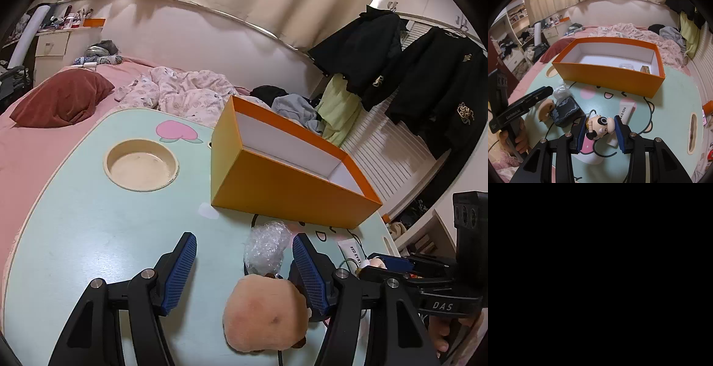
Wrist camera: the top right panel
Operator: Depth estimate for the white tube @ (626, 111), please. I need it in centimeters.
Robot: I'd estimate 14.9 cm.
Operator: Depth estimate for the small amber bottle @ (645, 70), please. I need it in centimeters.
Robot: I'd estimate 19.1 cm.
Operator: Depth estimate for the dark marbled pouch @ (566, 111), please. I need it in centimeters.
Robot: I'd estimate 14.4 cm.
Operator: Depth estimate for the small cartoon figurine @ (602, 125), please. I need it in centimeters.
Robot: I'd estimate 10.3 cm.
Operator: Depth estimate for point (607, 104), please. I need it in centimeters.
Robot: I'd estimate 17.3 cm.
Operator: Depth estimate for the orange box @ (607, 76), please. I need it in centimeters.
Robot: I'd estimate 15.7 cm.
